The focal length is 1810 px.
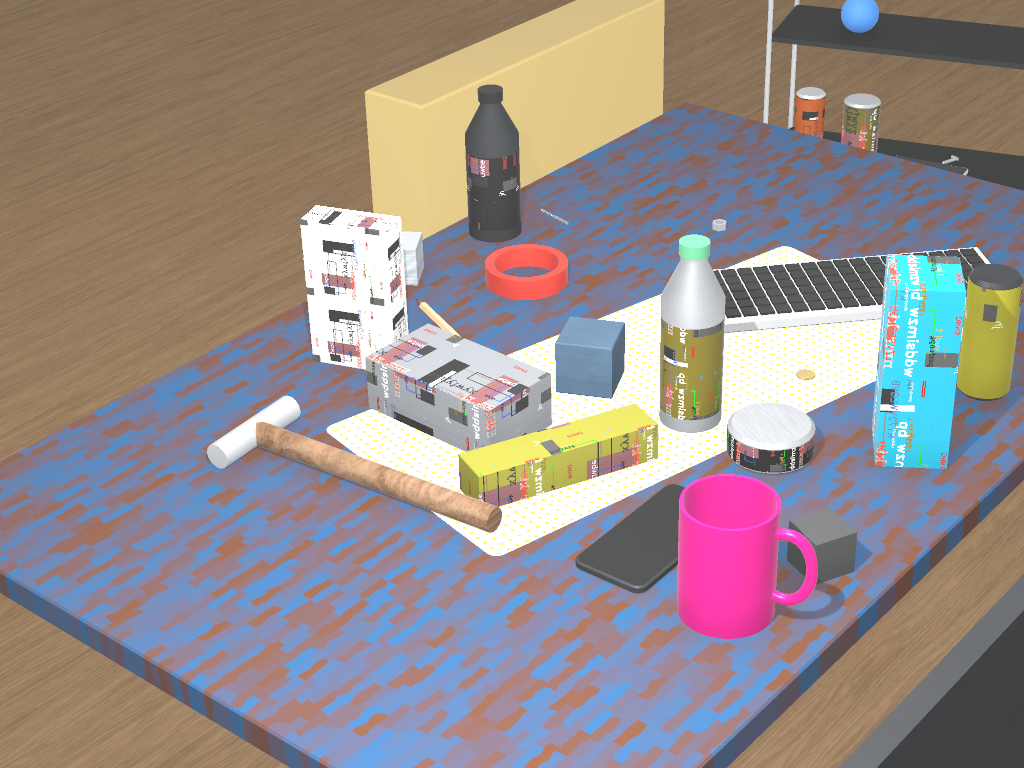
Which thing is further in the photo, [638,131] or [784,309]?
[638,131]

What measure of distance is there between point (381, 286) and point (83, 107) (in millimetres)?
2724

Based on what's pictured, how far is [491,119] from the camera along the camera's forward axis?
213.3 centimetres

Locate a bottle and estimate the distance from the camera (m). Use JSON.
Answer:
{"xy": [493, 170], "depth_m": 2.151}

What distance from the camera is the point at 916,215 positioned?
2.23 m

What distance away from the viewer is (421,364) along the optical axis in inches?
71.65

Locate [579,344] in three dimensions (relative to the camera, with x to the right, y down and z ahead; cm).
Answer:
(6.9, -4.0, 184.8)

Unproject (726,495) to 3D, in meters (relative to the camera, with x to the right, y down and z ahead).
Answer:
(0.184, 0.095, 1.548)

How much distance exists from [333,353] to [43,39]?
319.0 cm

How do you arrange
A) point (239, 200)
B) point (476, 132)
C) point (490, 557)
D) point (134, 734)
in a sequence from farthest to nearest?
point (239, 200)
point (134, 734)
point (476, 132)
point (490, 557)

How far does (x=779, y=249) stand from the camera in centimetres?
216.0

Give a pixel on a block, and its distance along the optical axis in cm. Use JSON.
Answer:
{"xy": [826, 544], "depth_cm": 156.9}

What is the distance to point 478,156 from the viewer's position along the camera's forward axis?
2147 millimetres

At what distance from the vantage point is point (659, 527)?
5.427 feet

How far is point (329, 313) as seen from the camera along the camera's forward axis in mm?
1917

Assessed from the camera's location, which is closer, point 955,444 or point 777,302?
point 955,444

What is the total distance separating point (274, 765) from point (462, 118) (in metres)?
1.12

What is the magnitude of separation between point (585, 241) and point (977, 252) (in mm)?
462

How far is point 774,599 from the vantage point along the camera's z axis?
60.08 inches
